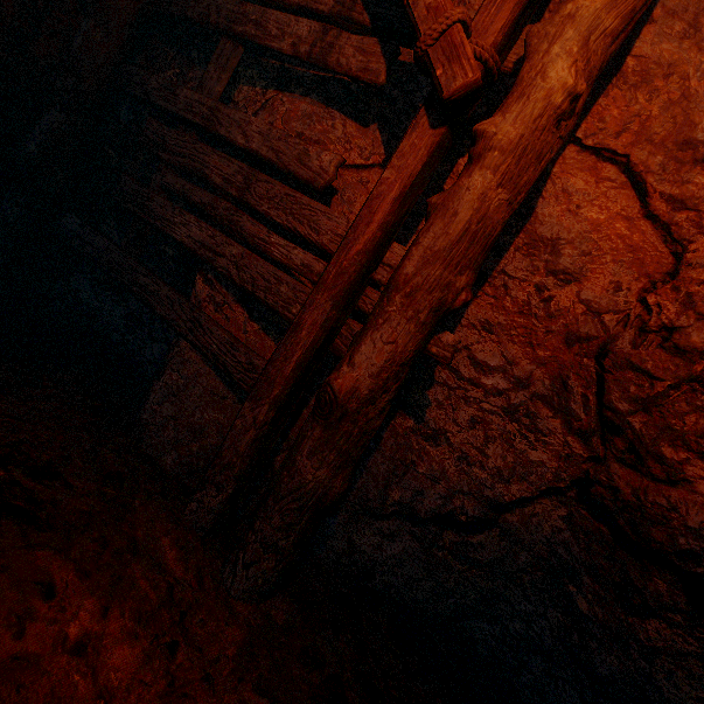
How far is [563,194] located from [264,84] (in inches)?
97.1

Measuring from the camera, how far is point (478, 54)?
70.7 inches

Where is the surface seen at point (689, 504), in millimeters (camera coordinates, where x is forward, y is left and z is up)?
(1915, -1701, -772)

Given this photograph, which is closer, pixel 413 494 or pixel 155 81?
pixel 413 494

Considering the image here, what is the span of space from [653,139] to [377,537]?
291 centimetres

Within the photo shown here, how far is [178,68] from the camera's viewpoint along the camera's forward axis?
3330 millimetres

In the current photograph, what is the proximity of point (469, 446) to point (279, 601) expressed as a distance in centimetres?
150

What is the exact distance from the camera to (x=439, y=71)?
173cm

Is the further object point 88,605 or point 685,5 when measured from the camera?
point 685,5

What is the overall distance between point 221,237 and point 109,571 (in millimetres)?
2021

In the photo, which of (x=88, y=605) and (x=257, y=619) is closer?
(x=88, y=605)

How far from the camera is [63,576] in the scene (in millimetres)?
1530

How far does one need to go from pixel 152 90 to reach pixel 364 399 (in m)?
3.08

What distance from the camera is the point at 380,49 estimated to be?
2.25 m

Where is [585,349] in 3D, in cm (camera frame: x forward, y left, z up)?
(224, -138, 1)

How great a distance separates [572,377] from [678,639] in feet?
4.85

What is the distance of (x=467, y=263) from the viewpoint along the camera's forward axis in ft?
5.79

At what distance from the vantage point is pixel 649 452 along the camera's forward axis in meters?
2.02

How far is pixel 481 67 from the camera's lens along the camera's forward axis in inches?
72.1

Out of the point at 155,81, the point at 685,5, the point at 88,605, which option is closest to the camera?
the point at 88,605

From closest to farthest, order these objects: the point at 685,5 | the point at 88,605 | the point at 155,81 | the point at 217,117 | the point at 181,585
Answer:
the point at 88,605 → the point at 181,585 → the point at 685,5 → the point at 217,117 → the point at 155,81

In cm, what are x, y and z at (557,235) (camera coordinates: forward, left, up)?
(225, -123, 70)

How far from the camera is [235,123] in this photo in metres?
2.61
